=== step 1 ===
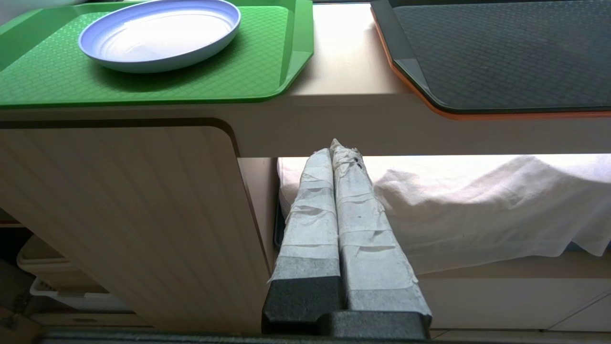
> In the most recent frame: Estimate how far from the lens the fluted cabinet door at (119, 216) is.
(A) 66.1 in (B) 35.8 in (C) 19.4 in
C
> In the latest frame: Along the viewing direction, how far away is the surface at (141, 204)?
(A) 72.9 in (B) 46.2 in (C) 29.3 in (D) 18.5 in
D
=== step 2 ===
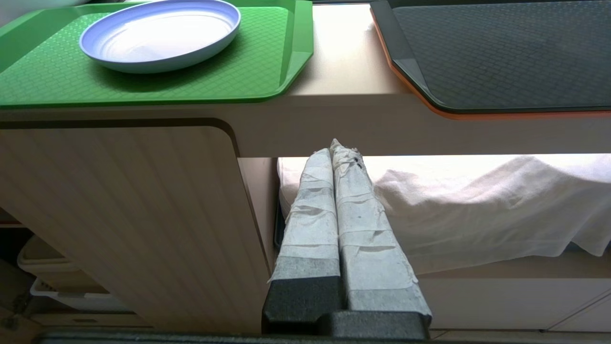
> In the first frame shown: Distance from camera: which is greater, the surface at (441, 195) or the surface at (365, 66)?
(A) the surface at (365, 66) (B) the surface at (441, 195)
B
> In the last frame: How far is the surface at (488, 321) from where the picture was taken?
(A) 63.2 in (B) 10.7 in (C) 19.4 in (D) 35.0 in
D
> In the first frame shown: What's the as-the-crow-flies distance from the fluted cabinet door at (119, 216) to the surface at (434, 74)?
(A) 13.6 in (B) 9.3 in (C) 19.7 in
C
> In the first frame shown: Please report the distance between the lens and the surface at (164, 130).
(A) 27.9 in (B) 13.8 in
B
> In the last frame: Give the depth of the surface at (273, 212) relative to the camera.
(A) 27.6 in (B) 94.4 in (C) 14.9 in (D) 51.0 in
A
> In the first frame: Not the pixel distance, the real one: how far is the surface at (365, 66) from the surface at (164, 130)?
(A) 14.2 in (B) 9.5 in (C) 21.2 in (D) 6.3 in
B
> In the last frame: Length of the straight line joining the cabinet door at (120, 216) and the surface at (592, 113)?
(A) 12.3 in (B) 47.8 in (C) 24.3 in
C
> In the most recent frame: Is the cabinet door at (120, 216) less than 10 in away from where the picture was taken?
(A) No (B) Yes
A
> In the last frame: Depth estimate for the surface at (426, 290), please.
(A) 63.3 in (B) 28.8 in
B
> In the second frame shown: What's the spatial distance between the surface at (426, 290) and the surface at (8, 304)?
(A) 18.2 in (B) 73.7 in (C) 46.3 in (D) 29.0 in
C
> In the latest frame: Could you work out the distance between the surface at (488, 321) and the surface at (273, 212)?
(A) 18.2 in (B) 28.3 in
B
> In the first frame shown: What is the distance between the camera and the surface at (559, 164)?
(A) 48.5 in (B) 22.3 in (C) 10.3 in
B
